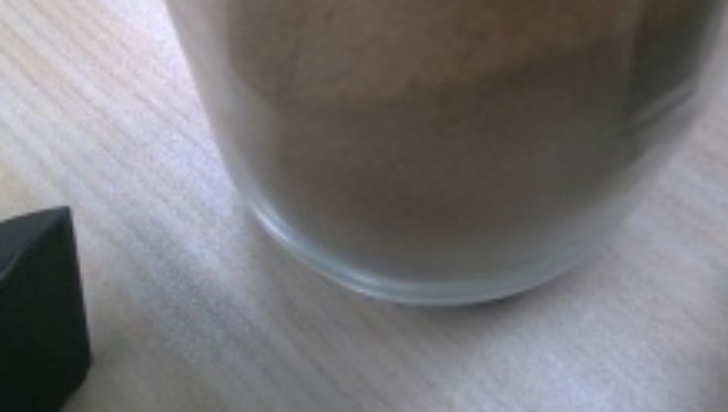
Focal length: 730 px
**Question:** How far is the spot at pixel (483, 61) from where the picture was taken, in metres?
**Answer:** ~0.068 metres

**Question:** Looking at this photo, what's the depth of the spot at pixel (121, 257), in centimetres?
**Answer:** ~12.8 centimetres

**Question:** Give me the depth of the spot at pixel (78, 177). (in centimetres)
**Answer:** ~13.5 centimetres

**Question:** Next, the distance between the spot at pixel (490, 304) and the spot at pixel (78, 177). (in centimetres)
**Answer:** ~7.9 centimetres

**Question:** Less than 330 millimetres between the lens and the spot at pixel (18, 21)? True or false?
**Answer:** true

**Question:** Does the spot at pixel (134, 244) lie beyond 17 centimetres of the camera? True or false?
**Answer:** false

